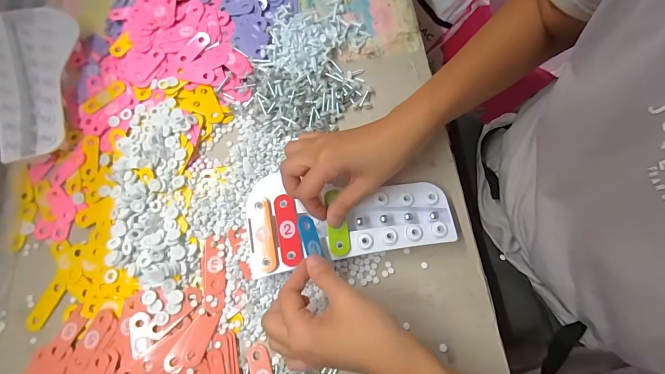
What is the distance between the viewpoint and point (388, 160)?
12.25 inches

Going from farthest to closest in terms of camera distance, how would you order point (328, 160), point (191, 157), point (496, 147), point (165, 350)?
point (496, 147) → point (191, 157) → point (165, 350) → point (328, 160)

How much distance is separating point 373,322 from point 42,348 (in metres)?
0.399

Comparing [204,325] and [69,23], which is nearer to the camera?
[204,325]

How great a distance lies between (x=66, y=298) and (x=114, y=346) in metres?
0.096

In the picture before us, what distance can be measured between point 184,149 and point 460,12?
70.7cm

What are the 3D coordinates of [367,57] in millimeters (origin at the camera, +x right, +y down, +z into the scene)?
(50, -186, 461)

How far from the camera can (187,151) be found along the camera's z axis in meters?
0.419

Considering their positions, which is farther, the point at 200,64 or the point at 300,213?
the point at 200,64

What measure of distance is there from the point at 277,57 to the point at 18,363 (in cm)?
49.1

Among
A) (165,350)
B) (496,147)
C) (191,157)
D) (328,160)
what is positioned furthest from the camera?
(496,147)

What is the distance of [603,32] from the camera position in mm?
257

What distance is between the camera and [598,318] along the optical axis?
0.311 m

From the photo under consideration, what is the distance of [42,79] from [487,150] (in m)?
0.643

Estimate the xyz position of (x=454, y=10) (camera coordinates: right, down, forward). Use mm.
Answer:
(291, -421, 769)

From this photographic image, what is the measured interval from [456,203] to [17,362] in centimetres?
55.3

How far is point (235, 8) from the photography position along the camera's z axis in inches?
18.94

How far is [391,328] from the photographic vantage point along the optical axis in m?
0.261

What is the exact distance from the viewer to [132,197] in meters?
0.399

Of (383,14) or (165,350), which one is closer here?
(165,350)

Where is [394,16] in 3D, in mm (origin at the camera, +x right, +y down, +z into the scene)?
(92, -253, 478)

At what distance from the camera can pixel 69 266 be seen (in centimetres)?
40.3

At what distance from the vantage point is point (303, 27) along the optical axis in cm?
45.3
